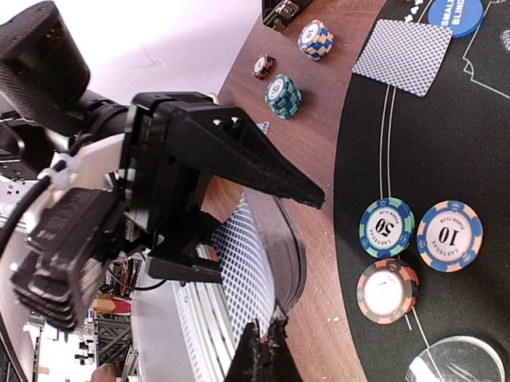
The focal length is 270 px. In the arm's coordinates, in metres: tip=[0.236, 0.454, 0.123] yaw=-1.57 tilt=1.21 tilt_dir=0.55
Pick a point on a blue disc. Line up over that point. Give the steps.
Blue disc: at (459, 15)
Going straight down, the gripper lands at: (263, 333)
Error right in the picture ≈ 0.130 m
Error up in the picture ≈ 0.179 m
Picture right, in the arm's axes = (cos(yaw), sin(yaw)) = (cos(-1.57), sin(-1.57)) = (0.001, -1.000)
Picture up, in the arm's axes = (-sin(yaw), cos(yaw)) = (1.000, 0.001)
Move = error right * picture right + error up * picture up = 0.130 * (0.001, -1.000) + 0.179 * (1.000, 0.001) = (0.179, -0.130) m
New position = tip + move = (0.236, 0.454) + (0.179, -0.130) = (0.415, 0.324) m
Distance to move = sqrt(0.179^2 + (-0.130)^2) = 0.221 m
Lined up already (within 0.02 m)? 0.221 >= 0.02, so no
